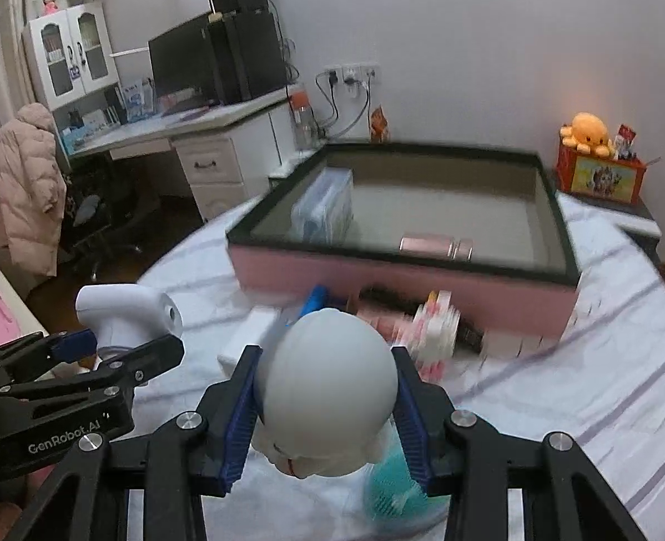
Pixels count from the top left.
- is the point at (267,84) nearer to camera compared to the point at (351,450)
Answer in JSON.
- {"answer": false}
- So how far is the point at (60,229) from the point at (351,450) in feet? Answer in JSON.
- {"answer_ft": 6.2}
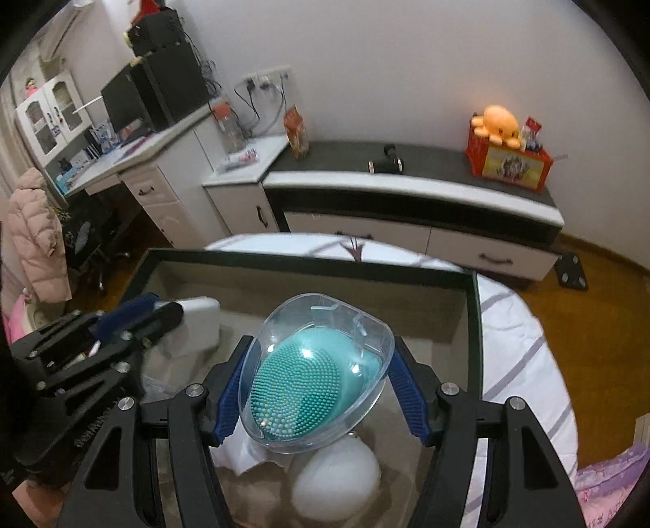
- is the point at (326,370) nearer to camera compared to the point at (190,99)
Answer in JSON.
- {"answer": true}
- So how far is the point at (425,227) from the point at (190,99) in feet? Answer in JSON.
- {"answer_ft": 3.7}
